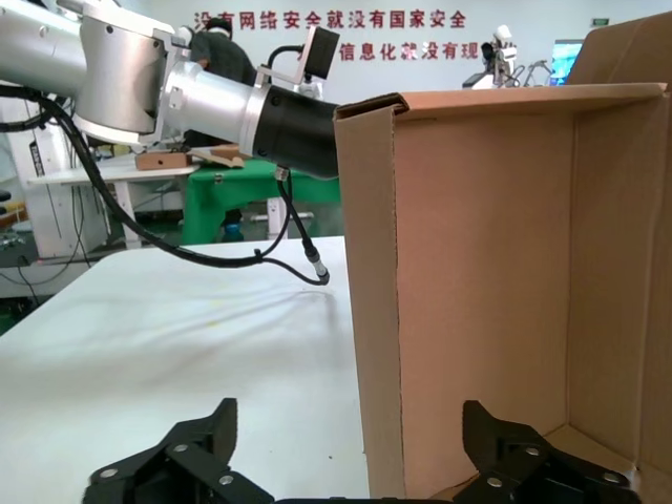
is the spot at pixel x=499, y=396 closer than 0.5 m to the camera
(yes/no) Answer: Yes
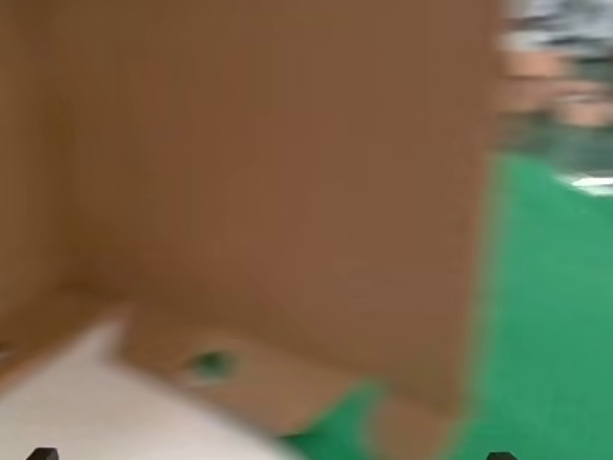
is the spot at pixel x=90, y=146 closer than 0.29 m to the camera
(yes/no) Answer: No
